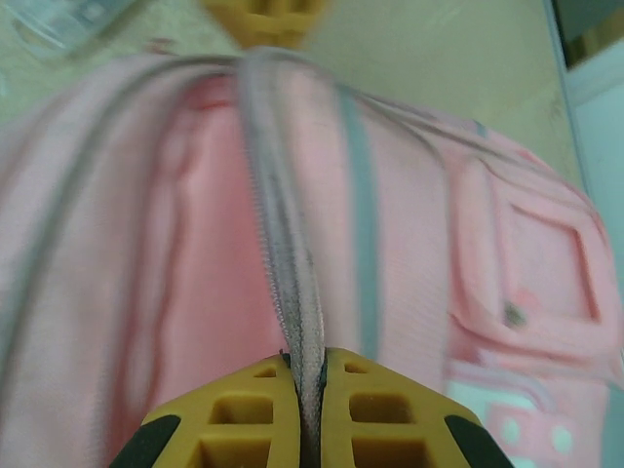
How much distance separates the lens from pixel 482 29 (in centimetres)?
44.9

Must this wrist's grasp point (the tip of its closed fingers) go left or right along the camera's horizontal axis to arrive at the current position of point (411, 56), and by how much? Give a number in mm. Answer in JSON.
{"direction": "right", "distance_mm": 99}

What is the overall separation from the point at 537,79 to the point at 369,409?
1.734ft

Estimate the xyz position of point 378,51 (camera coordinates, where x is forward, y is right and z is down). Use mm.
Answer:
(370, 63, -178)

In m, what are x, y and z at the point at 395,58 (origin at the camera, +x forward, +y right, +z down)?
(0.377, 0.081, -0.174)

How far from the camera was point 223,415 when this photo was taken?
0.07 meters

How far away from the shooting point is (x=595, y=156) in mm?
491

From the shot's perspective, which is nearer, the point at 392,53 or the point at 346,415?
the point at 346,415

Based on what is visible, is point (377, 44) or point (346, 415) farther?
point (377, 44)

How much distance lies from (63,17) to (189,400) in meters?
0.29

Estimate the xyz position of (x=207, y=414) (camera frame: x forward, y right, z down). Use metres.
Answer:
(0.063, -0.018, 0.030)

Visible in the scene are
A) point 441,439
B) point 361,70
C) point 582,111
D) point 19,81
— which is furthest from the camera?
point 582,111

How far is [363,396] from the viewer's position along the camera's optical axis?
0.07 meters

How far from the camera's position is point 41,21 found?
0.24m

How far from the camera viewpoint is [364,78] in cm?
35.3

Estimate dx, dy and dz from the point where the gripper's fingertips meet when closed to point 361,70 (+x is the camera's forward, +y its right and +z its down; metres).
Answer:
(0.260, 0.043, -0.187)

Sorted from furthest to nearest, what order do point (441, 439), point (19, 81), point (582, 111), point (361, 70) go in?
1. point (582, 111)
2. point (361, 70)
3. point (19, 81)
4. point (441, 439)

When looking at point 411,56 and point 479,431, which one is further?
point 411,56

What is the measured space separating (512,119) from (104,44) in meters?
0.40

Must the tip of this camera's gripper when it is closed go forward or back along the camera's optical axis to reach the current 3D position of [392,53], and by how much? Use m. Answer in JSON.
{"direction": "forward", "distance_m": 0.283}

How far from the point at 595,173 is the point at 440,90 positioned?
263mm

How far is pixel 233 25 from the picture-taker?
0.14 meters

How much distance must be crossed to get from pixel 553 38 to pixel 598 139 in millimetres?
153

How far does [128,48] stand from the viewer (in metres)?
0.26

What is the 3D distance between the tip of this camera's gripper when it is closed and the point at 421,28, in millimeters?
415

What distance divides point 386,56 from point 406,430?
37.9 cm

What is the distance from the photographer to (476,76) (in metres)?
0.42
